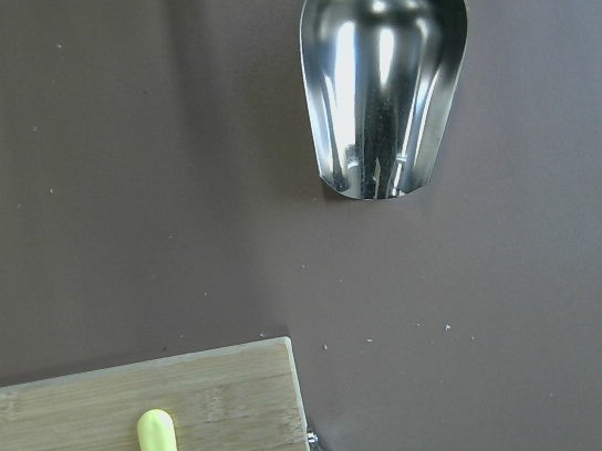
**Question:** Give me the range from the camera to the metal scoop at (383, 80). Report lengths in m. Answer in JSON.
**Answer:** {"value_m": 0.308}

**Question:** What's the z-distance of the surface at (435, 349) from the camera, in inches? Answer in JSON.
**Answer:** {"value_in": 13.2}

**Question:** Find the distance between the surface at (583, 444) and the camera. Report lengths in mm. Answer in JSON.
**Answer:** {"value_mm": 332}

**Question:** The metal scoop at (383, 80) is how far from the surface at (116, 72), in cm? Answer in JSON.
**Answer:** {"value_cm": 17.5}

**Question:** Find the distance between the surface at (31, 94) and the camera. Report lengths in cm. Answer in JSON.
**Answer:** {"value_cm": 34.3}

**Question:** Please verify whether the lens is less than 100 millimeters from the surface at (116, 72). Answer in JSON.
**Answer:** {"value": false}

